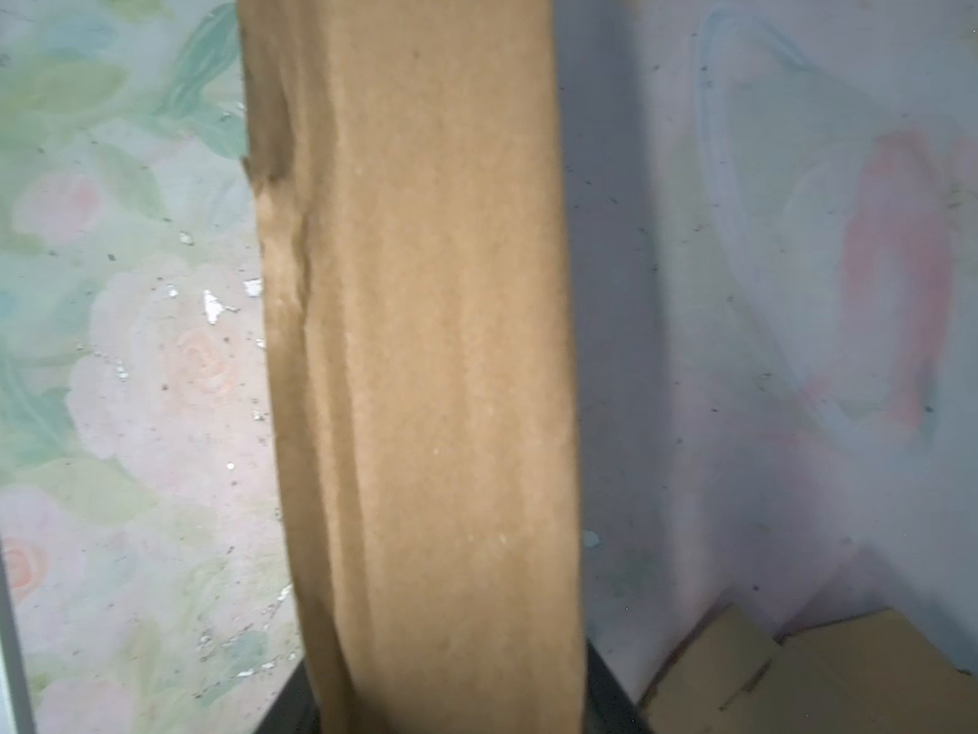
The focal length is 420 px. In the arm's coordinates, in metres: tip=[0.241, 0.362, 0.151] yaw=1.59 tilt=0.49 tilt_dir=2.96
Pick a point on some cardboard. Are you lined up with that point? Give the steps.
Cardboard: pixel (407, 164)
Spot straight below the gripper: (413, 486)
Error right in the image ~ -0.007 m
Error up in the image ~ 0.083 m
Image right, in the arm's axes = (cos(yaw), sin(yaw)) = (cos(1.59), sin(1.59)) = (-0.019, 1.000)
Image up, in the arm's axes = (-sin(yaw), cos(yaw)) = (-1.000, -0.019)
Move = error right * image right + error up * image up = -0.007 * (-0.019, 1.000) + 0.083 * (-1.000, -0.019) = (-0.083, -0.009) m
Goal = tip + move = (0.241, 0.362) + (-0.083, -0.009) = (0.158, 0.353) m
Distance to move = sqrt((-0.083)**2 + (-0.009)**2) = 0.083 m
Lined up (within 0.02 m)? 0.083 >= 0.02, so no
